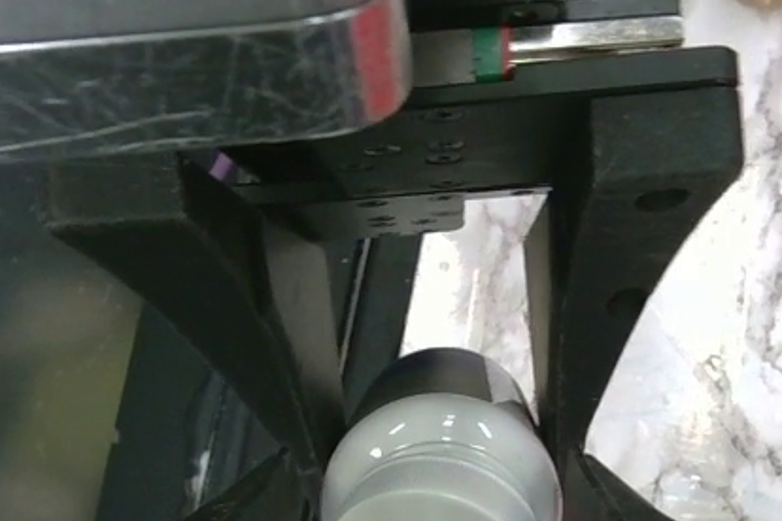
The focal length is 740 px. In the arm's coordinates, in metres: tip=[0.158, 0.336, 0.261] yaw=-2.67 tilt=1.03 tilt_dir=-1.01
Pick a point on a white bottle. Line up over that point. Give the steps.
White bottle: pixel (442, 501)
Where the gripper would land: (431, 471)
Offset right in the image ≈ 0.007 m
Offset up in the image ≈ -0.005 m
Image right, in the arm's axes = (cos(yaw), sin(yaw)) = (cos(-2.67), sin(-2.67)) = (-0.891, -0.454)
Image up, in the arm's axes = (-sin(yaw), cos(yaw)) = (0.454, -0.891)
Move = offset right × image right + offset up × image up = 0.007 × (-0.891, -0.454) + (-0.005) × (0.454, -0.891) = (-0.009, 0.001) m
Target = tip + move = (0.158, 0.336) + (-0.009, 0.001) = (0.149, 0.337) m
Length of the move = √((-0.009)² + 0.001²) = 0.009 m
Already lined up (within 0.02 m)? 0.009 < 0.02, so yes
